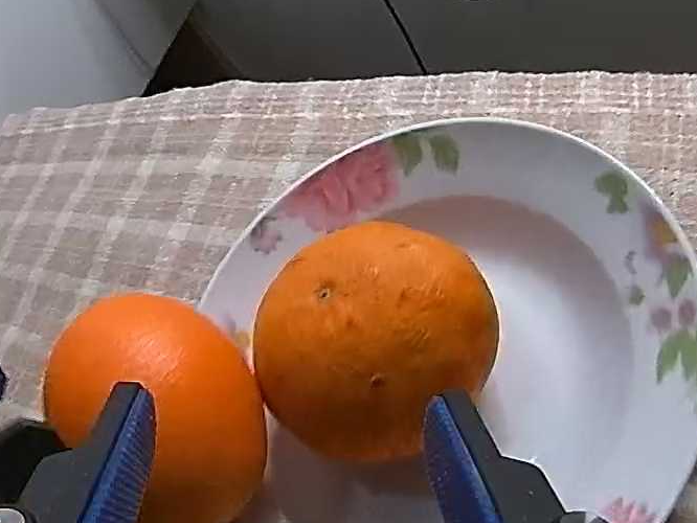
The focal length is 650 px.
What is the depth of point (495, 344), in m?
0.176
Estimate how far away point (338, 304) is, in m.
0.174
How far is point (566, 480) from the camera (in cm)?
16.6
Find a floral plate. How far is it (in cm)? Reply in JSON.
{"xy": [600, 387], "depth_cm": 17.5}
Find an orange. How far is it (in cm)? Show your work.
Location: (379, 316)
Edges: (285, 426), (459, 249)
Apparent span = √((459 − 285)² + (426 − 249)²) = 248 px
Physical span ≈ 7.0 cm
Distance from the camera = focal length × physical span ÷ apparent span = 650 × 7.0 ÷ 248 = 18.3 cm
